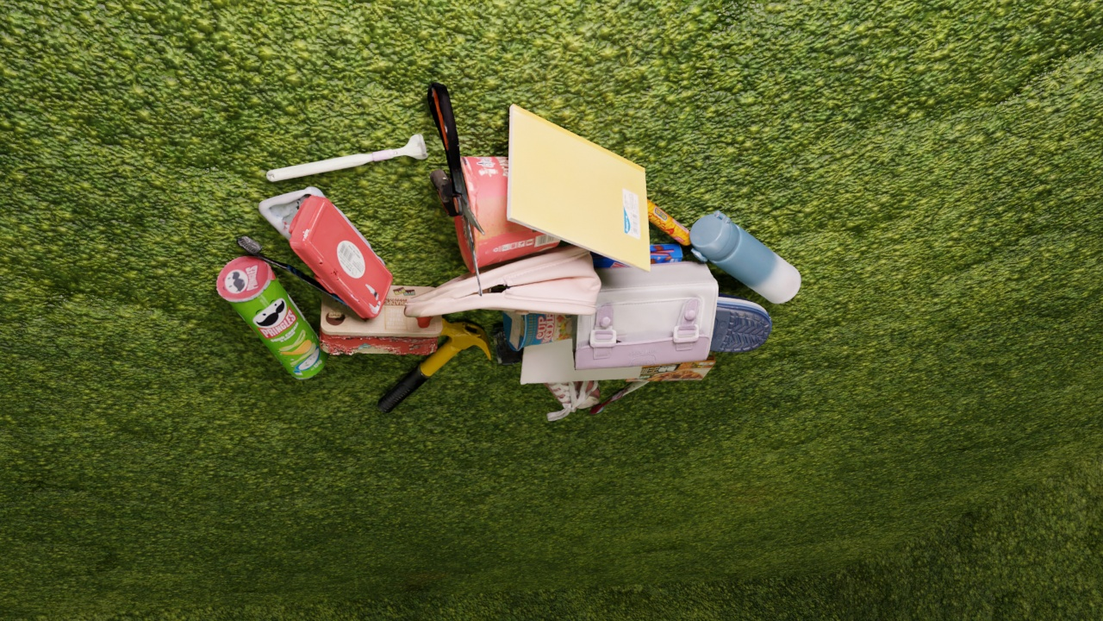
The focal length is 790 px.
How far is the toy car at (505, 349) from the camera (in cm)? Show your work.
Edges: (501, 323), (508, 364)
Real size across the view ≈ 6.9 cm
Size in the image = √((508 − 501)² + (364 − 323)²) = 42 px
Distance = focal length × real size ÷ size in the image = 790 × 6.9 ÷ 42 = 129.8 cm
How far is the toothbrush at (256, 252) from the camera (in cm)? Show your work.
Edges: (238, 237), (343, 304)
Real size across the view ≈ 16.5 cm
Size in the image = √((343 − 238)² + (304 − 237)²) = 125 px
Distance = focal length × real size ÷ size in the image = 790 × 16.5 ÷ 125 = 104.3 cm
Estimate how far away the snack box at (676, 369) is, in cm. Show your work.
Edges: (637, 379), (714, 365)
Real size across the view ≈ 14.3 cm
Size in the image = √((714 − 637)² + (379 − 365)²) = 78 px
Distance = focal length × real size ÷ size in the image = 790 × 14.3 ÷ 78 = 144.8 cm
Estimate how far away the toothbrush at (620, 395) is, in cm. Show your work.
Edges: (589, 413), (644, 380)
Real size across the view ≈ 12.4 cm
Size in the image = √((644 − 589)² + (413 − 380)²) = 64 px
Distance = focal length × real size ÷ size in the image = 790 × 12.4 ÷ 64 = 153.1 cm
